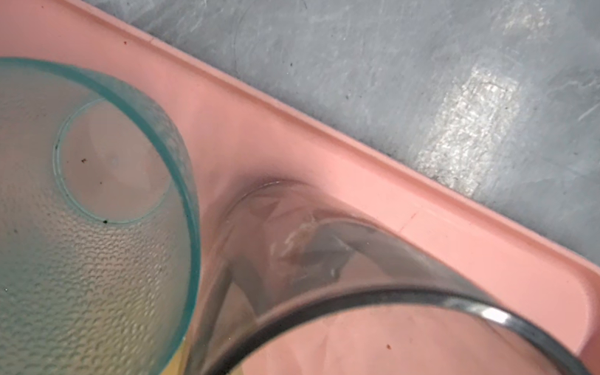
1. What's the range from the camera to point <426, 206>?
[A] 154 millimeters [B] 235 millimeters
[B] 235 millimeters
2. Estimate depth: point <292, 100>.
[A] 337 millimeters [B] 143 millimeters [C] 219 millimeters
[C] 219 millimeters
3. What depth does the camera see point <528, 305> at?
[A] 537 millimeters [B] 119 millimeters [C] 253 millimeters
[C] 253 millimeters
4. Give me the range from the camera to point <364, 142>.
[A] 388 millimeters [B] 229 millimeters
[B] 229 millimeters
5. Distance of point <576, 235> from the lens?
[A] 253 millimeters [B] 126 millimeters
[A] 253 millimeters
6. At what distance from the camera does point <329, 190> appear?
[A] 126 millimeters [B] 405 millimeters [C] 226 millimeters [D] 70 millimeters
[C] 226 millimeters
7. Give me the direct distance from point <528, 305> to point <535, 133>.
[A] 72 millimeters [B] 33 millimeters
[A] 72 millimeters
